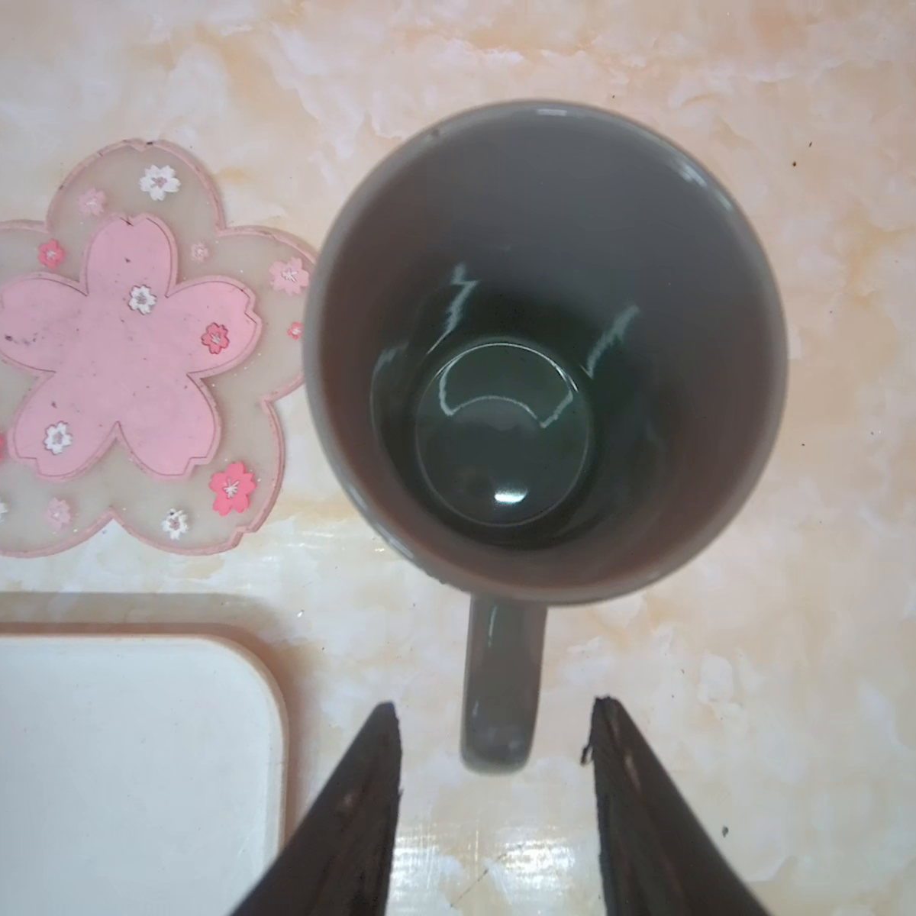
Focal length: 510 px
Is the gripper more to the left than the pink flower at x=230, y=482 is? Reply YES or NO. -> NO
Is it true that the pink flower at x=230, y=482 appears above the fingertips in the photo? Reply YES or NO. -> YES
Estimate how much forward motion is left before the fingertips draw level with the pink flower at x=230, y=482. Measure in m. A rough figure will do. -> 0.10 m
